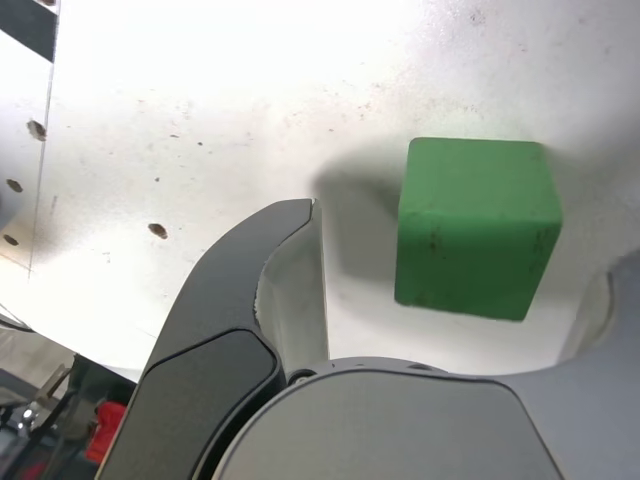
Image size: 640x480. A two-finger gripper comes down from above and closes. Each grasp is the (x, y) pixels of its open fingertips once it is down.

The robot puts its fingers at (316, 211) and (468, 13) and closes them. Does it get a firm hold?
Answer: No

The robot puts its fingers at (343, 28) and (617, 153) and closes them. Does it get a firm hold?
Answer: No

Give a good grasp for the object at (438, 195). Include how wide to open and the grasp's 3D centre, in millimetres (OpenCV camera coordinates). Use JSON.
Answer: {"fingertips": [[372, 197], [566, 214]], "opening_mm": 62, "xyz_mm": [49, -12, 130]}

